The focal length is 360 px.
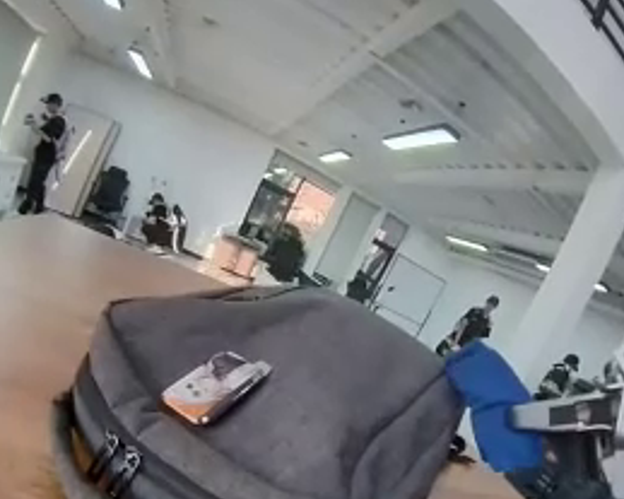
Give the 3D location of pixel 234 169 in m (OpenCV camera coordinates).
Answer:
(-1.105, -1.176, 5.328)

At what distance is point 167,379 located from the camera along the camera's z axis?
232mm

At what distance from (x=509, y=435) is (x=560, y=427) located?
5.4 cm

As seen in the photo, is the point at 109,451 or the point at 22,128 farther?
the point at 22,128

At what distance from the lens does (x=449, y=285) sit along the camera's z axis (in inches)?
187.73

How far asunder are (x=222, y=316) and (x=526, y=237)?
4.655 meters

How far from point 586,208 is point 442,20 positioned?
4.823 ft

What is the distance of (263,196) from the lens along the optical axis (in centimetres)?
506.3

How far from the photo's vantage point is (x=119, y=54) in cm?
485.9

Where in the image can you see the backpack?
[251, 423]

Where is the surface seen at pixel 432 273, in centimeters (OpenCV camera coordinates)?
(157.6, 27.9, 466.7)

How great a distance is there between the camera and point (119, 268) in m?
0.674

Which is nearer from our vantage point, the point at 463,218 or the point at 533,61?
the point at 533,61

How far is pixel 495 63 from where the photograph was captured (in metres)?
2.266

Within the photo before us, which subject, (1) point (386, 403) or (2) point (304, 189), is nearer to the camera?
(1) point (386, 403)

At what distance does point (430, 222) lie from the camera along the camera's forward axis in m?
4.918

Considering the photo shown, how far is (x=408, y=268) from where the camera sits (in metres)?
4.655

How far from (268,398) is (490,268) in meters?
4.889
